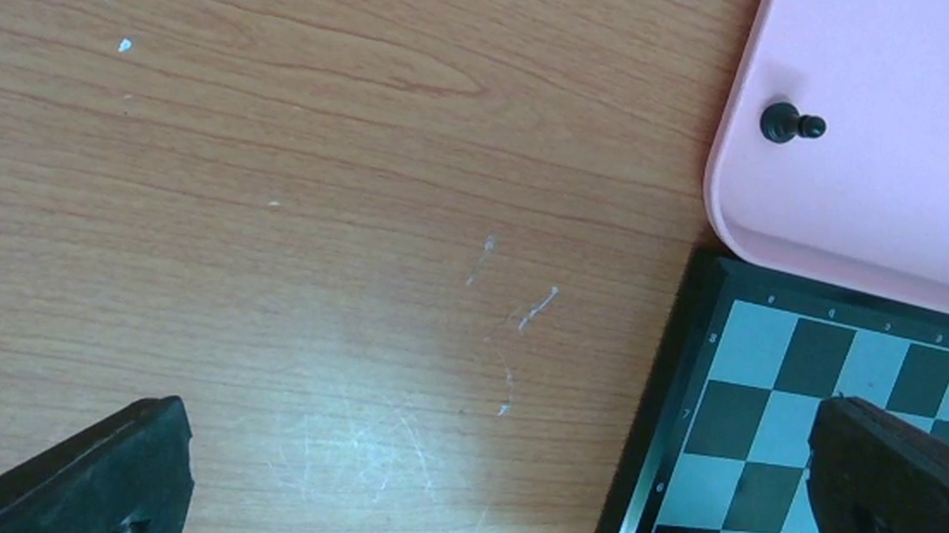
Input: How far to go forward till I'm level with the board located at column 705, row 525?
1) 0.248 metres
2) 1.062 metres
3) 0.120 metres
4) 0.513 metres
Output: 3) 0.120 metres
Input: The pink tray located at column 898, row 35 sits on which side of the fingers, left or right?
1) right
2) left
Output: 1) right
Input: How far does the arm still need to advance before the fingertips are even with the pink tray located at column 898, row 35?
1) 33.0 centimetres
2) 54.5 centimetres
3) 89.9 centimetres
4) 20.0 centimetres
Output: 4) 20.0 centimetres
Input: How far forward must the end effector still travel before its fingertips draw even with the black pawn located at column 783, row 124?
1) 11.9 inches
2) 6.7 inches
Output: 2) 6.7 inches
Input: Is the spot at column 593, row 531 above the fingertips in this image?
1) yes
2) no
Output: 2) no
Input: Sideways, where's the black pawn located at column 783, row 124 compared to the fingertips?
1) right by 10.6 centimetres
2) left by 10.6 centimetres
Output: 1) right by 10.6 centimetres
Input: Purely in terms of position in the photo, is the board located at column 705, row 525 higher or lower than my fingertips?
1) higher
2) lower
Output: 2) lower
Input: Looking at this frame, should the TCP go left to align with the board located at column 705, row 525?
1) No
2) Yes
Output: 1) No
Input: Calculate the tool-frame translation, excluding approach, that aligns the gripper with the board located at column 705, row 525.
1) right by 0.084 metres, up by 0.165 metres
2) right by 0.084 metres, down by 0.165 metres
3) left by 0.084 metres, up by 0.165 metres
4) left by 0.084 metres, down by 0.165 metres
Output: 2) right by 0.084 metres, down by 0.165 metres
